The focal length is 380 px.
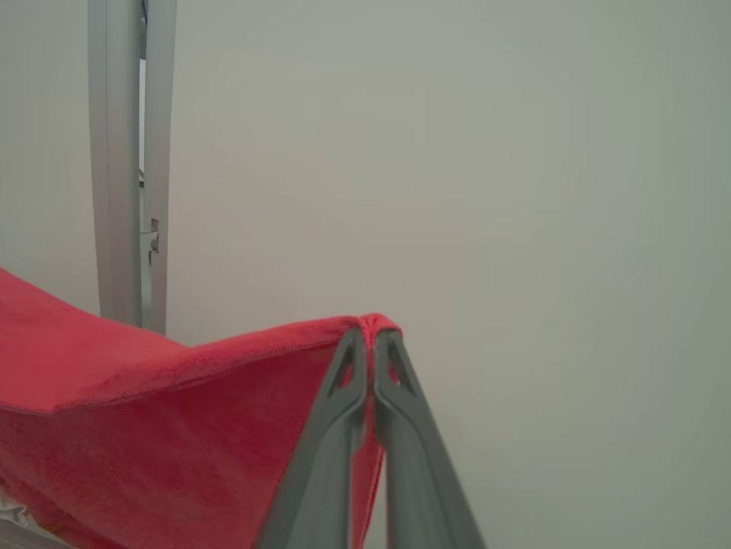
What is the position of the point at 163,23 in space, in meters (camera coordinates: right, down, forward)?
(-0.205, -0.255, 0.392)

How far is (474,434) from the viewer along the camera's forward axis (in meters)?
0.35

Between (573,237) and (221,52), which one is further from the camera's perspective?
(221,52)

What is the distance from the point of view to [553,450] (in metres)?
0.33

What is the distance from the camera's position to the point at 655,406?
305 millimetres

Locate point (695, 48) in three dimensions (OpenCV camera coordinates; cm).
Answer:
(24.9, -17.1, 28.3)

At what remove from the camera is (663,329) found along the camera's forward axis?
0.962 feet

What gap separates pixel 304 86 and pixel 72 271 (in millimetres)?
326

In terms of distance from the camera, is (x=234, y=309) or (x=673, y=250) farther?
(x=234, y=309)

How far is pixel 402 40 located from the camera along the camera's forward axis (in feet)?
1.07

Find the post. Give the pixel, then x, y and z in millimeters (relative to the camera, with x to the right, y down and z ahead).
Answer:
(126, 168), at (-272, -120, 431)

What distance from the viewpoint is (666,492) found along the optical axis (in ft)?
1.04

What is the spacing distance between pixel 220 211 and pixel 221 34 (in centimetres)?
16.6

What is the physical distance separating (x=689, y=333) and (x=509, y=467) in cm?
19.3

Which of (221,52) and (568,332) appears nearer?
(568,332)

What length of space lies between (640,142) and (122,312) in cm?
51.7

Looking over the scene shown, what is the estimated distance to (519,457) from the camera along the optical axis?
0.34 meters

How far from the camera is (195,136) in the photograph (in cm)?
39.7

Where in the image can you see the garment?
(106, 412)
